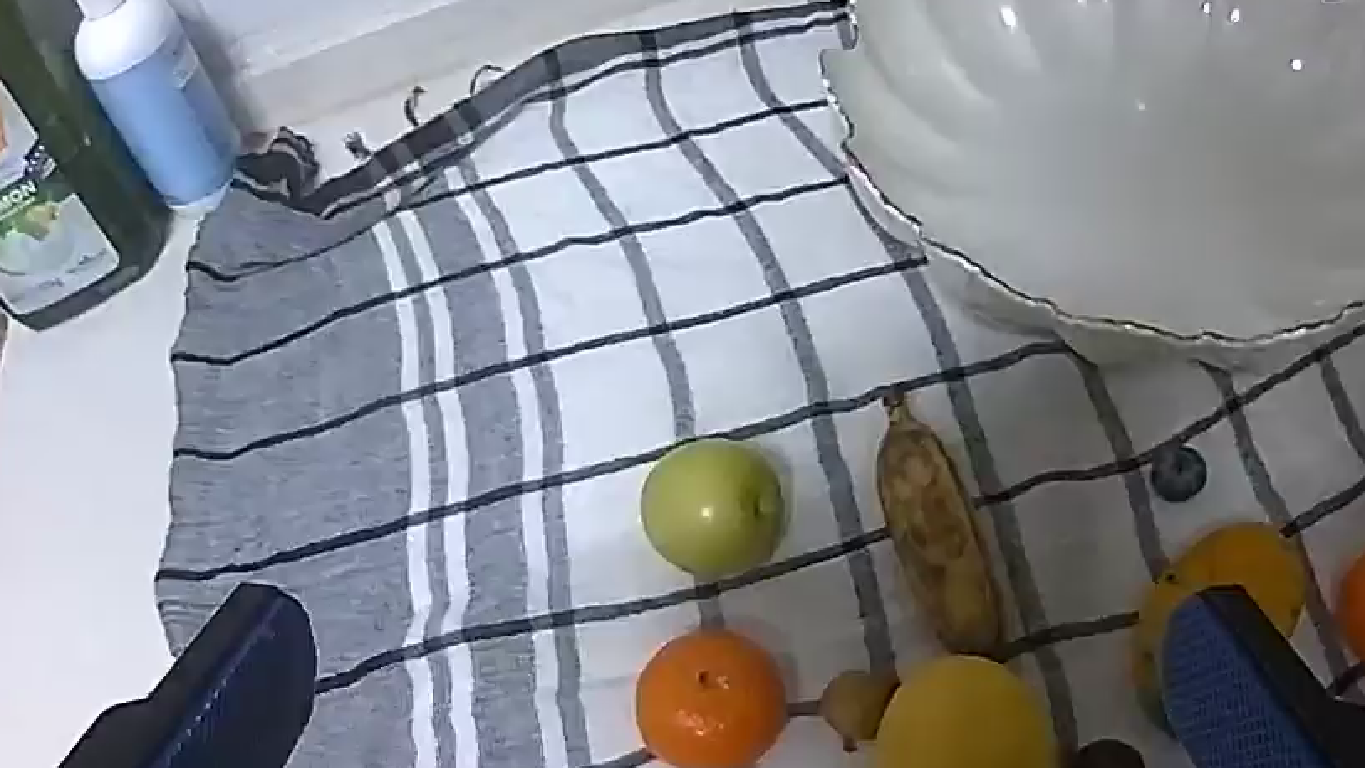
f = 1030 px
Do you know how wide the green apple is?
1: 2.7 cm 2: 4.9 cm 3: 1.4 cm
2: 4.9 cm
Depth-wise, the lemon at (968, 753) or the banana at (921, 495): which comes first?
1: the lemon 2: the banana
1: the lemon
